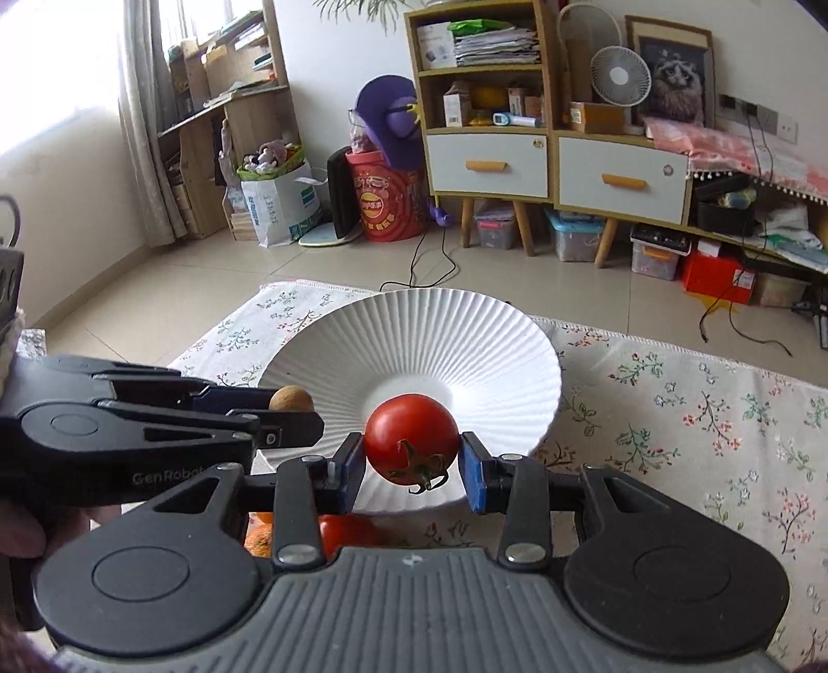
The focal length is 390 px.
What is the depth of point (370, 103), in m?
1.039
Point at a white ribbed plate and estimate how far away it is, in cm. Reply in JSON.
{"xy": [464, 349], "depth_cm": 29.4}
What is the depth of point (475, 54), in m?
0.784
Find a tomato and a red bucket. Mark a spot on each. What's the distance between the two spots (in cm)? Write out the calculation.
Tomato: at (412, 438), depth ≈ 12.9 cm
Red bucket: at (392, 204), depth ≈ 127.6 cm
Gap in the image plane ≈ 54.7 cm
Depth gap = 127.6 − 12.9 = 114.7 cm
Straight-line distance = √(gap in the image plane² + depth gap²) = √(54.7² + 114.7²) = 127.1 cm
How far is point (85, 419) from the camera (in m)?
0.091
